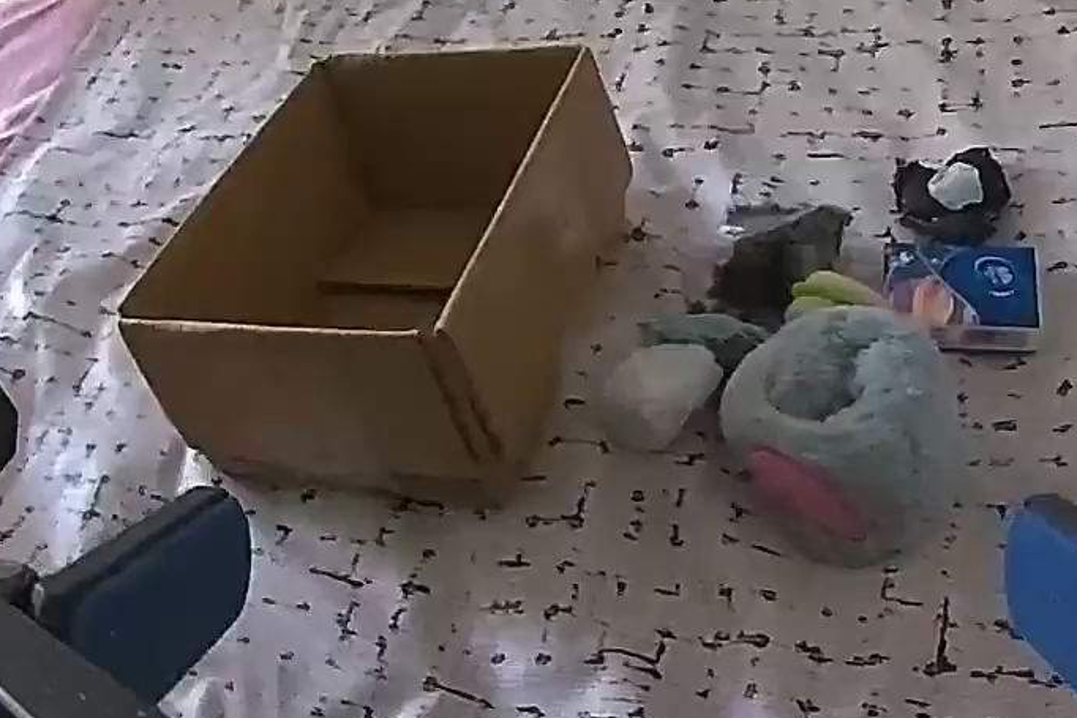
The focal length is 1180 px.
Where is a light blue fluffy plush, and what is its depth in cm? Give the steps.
Position in the image: (848, 390)
Opposite edges: (785, 327), (928, 535)
Size in pixels = √((928 − 785)² + (535 − 327)²) = 252 px
True size ≈ 9.5 cm
Depth = focal length × true size ÷ size in pixels = 1180 × 9.5 ÷ 252 = 44.5 cm
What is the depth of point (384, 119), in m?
0.60
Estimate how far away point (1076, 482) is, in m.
0.43
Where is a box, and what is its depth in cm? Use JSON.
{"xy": [278, 362], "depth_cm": 42.7}
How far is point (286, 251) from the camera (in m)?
0.56
